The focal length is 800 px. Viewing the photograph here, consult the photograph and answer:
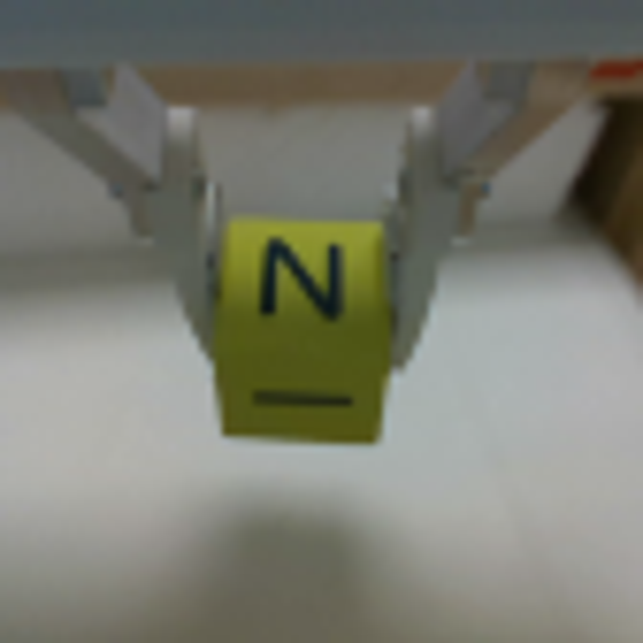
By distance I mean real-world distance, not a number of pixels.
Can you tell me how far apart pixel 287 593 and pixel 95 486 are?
6.7cm

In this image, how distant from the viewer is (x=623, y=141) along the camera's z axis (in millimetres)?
335

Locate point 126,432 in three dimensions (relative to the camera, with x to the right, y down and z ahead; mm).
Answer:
(-66, 36, 261)

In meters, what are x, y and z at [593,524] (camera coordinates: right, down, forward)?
(0.083, 0.064, 0.255)

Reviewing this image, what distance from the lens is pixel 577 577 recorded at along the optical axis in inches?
9.51

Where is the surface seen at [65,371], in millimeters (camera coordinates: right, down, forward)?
(-90, 17, 276)

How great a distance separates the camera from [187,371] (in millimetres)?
281

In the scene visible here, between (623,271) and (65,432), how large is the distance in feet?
0.75

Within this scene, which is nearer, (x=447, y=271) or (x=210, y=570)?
(x=210, y=570)

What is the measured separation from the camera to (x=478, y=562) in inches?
9.52

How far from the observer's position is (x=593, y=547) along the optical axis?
0.819ft

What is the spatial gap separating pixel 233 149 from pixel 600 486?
175mm

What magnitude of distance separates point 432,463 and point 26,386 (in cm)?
13.7

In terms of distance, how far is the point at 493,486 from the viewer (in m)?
0.26

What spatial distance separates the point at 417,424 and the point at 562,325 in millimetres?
80

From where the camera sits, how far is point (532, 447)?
0.27m

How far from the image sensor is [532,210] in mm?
346

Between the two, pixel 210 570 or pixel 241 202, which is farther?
pixel 241 202

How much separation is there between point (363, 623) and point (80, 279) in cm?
16.6

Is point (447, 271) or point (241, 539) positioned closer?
point (241, 539)

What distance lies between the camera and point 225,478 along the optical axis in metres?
0.25
